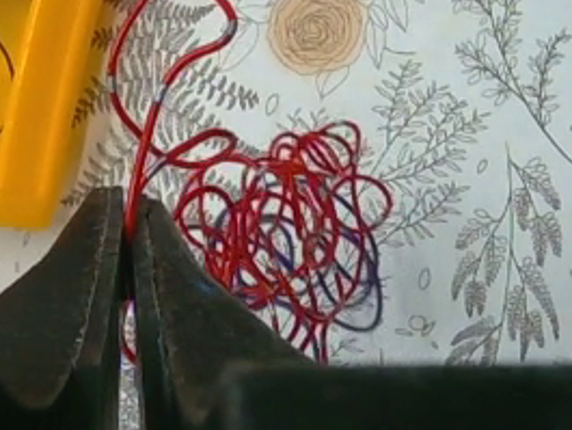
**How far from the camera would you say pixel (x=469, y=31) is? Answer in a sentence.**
The camera is separated from pixel (x=469, y=31) by 32 centimetres.

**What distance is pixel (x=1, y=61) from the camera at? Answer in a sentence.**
In this image, the depth of pixel (x=1, y=61) is roughly 39 centimetres.

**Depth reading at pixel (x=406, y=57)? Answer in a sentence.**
From the lens, pixel (x=406, y=57) is about 33 centimetres away.

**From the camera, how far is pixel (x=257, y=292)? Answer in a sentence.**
The range from the camera to pixel (x=257, y=292) is 36 centimetres.

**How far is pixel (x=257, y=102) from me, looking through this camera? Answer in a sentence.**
Relative to the camera, pixel (x=257, y=102) sits at a depth of 35 centimetres.

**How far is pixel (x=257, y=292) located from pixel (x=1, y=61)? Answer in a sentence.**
The direct distance between pixel (x=257, y=292) and pixel (x=1, y=61) works out to 16 centimetres.

